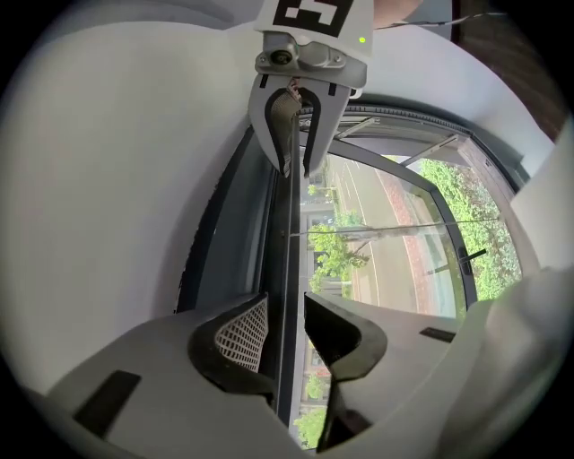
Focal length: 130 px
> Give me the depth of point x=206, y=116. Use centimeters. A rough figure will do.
Approximately 11 centimeters.
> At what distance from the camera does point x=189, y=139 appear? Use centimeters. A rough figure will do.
9 centimeters or so.
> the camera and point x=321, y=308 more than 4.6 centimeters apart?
yep
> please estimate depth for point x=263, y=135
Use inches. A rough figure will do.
The depth is 5 inches.
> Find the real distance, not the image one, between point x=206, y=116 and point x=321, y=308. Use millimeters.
I get 201 millimeters.
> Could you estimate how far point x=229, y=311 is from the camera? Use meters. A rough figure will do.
0.06 meters, roughly.
